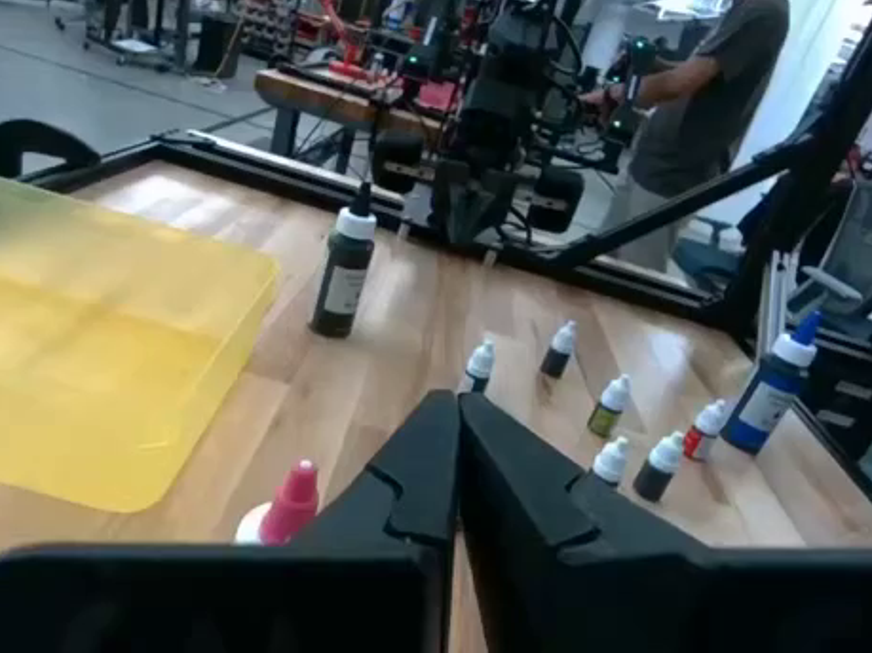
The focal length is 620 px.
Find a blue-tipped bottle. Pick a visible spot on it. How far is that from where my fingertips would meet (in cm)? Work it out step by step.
Where the fingertips would meet: pixel (466, 424), depth ≈ 11.0 cm
Blue-tipped bottle: pixel (777, 378), depth ≈ 47.1 cm
Forward = object depth - fingertip depth = 47.1 - 11.0 = 36.1 cm
Right of the fingertips ≈ 27.4 cm
Down from the fingertips ≈ 2.9 cm
Total distance = √(forward² + right² + down²) = √(36.1² + 27.4² + 2.9²) = 45.4 cm
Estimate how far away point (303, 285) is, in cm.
50.7
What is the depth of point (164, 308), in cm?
40.3
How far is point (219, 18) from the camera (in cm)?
387.5
